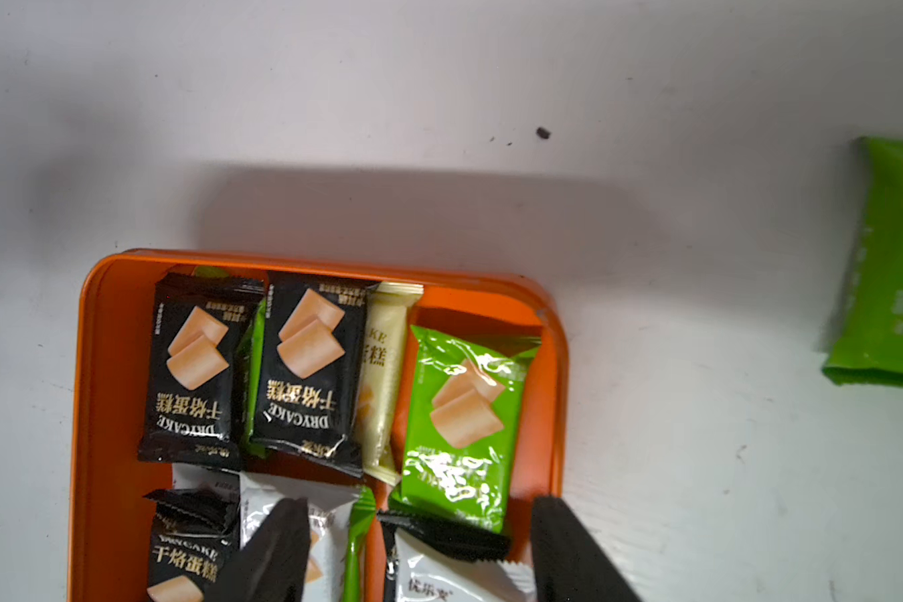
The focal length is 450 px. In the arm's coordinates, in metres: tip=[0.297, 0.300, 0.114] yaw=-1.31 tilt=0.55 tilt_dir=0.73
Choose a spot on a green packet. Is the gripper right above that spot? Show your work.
Green packet: at (469, 382)
Going straight down, the gripper lands at: (474, 406)
Gap right in the picture ≈ -0.002 m
Gap up in the picture ≈ 0.009 m
Picture right, in the arm's axes = (cos(yaw), sin(yaw)) = (cos(-1.31), sin(-1.31)) = (0.258, -0.966)
Picture up, in the arm's axes = (-sin(yaw), cos(yaw)) = (0.966, 0.258)
Move = gap right × picture right + gap up × picture up = -0.002 × (0.258, -0.966) + 0.009 × (0.966, 0.258) = (0.008, 0.004) m
New position = tip + move = (0.297, 0.300) + (0.008, 0.004) = (0.305, 0.304) m
Length of the move = √(0.008² + 0.004²) = 0.009 m
Lined up (within 0.02 m)? 0.009 < 0.02, so yes
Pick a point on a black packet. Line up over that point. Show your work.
Black packet: at (201, 307)
Going straight down, the gripper lands at: (474, 406)
Gap right in the picture ≈ -0.112 m
Gap up in the picture ≈ 0.034 m
Picture right, in the arm's axes = (cos(yaw), sin(yaw)) = (cos(-1.31), sin(-1.31)) = (0.258, -0.966)
Picture up, in the arm's axes = (-sin(yaw), cos(yaw)) = (0.966, 0.258)
Move = gap right × picture right + gap up × picture up = -0.112 × (0.258, -0.966) + 0.034 × (0.966, 0.258) = (0.004, 0.117) m
New position = tip + move = (0.297, 0.300) + (0.004, 0.117) = (0.301, 0.417) m
Length of the move = √(0.004² + 0.117²) = 0.117 m
Lined up to begin with (within 0.02 m)? 0.117 ≥ 0.02, so no
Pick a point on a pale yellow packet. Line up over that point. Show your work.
Pale yellow packet: at (393, 296)
Going straight down, the gripper lands at: (474, 406)
Gap right in the picture ≈ -0.034 m
Gap up in the picture ≈ 0.040 m
Picture right, in the arm's axes = (cos(yaw), sin(yaw)) = (cos(-1.31), sin(-1.31)) = (0.258, -0.966)
Picture up, in the arm's axes = (-sin(yaw), cos(yaw)) = (0.966, 0.258)
Move = gap right × picture right + gap up × picture up = -0.034 × (0.258, -0.966) + 0.040 × (0.966, 0.258) = (0.030, 0.043) m
New position = tip + move = (0.297, 0.300) + (0.030, 0.043) = (0.327, 0.343) m
Length of the move = √(0.030² + 0.043²) = 0.052 m
Lined up to begin with (within 0.02 m)? 0.052 ≥ 0.02, so no
